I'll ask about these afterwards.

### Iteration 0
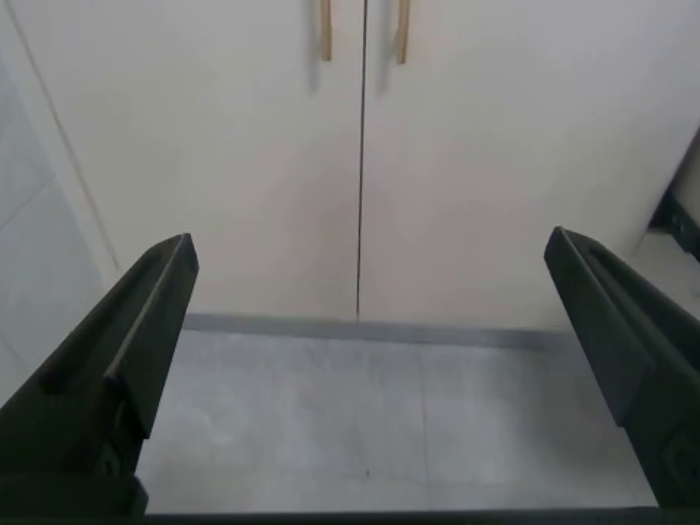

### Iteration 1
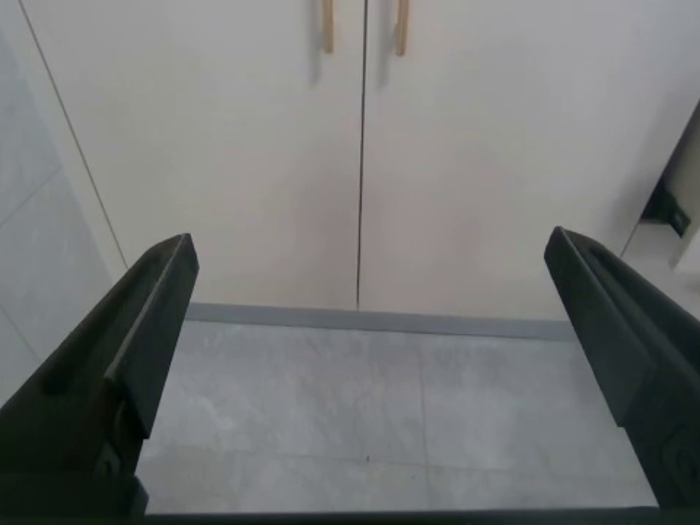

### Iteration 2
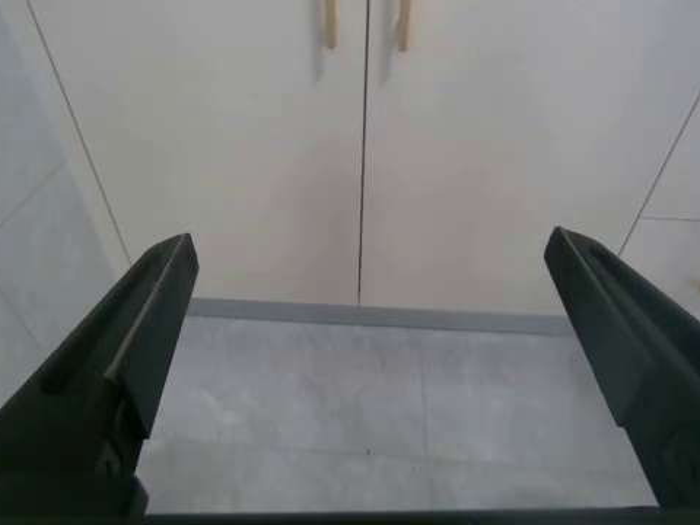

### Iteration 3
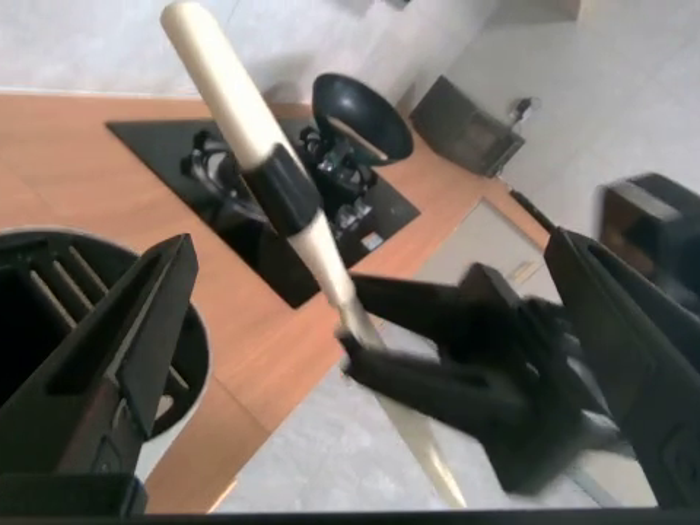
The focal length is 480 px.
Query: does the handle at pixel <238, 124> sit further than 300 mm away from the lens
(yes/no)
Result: No.
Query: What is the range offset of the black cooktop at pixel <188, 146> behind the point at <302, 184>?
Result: 609 mm.
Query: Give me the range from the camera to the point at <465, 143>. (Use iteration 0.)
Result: 621 mm.
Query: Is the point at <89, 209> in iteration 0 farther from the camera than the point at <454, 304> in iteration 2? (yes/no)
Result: No.
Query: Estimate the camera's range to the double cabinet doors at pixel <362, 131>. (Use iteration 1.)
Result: 646 mm.
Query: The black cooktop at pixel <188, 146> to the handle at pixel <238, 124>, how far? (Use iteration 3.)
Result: 684 mm.
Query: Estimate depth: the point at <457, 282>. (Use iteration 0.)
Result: 791 mm.
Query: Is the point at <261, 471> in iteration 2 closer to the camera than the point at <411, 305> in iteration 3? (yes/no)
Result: No.
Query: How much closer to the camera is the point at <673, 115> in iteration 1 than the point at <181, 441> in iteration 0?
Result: 231 mm.
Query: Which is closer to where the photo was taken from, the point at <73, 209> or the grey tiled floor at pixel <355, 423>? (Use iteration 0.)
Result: The point at <73, 209>.
